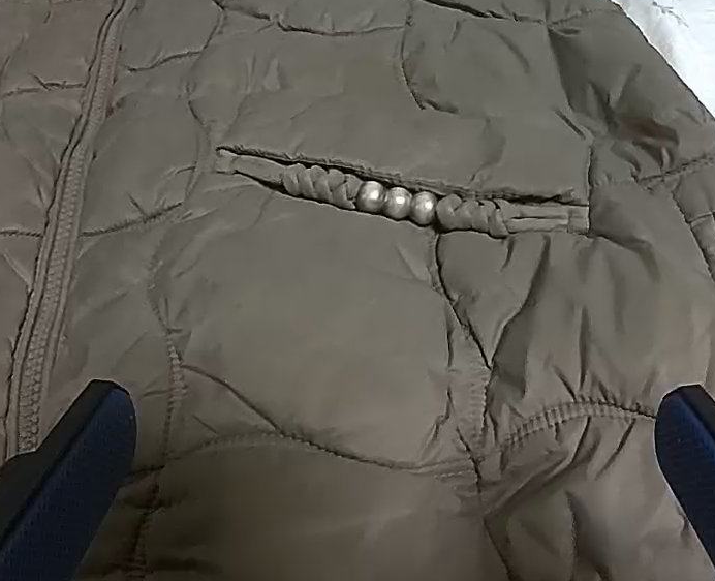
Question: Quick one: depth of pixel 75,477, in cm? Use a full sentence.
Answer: The distance between the lens and pixel 75,477 is 8.8 centimeters.

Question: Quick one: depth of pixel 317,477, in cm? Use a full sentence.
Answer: The distance between the lens and pixel 317,477 is 16.3 centimeters.

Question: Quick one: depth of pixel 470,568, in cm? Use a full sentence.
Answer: The distance between the lens and pixel 470,568 is 15.1 centimeters.

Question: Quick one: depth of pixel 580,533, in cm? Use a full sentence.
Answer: The distance between the lens and pixel 580,533 is 15.0 centimeters.

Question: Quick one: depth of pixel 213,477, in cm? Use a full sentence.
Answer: The distance between the lens and pixel 213,477 is 16.1 centimeters.

